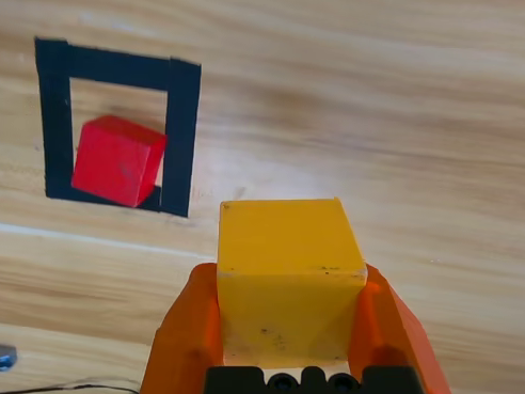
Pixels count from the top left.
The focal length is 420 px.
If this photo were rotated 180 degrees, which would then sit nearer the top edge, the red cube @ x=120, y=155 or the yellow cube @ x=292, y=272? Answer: the yellow cube
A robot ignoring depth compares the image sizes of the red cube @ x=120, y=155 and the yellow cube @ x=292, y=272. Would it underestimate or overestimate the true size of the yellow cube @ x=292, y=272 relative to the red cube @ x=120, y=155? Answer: overestimate
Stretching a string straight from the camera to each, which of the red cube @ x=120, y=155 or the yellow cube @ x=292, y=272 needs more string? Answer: the red cube
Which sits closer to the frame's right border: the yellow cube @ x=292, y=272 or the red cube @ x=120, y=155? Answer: the yellow cube
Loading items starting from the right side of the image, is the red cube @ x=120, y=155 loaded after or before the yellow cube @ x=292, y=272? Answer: after
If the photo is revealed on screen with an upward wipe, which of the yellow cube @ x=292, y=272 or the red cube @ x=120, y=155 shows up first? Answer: the yellow cube
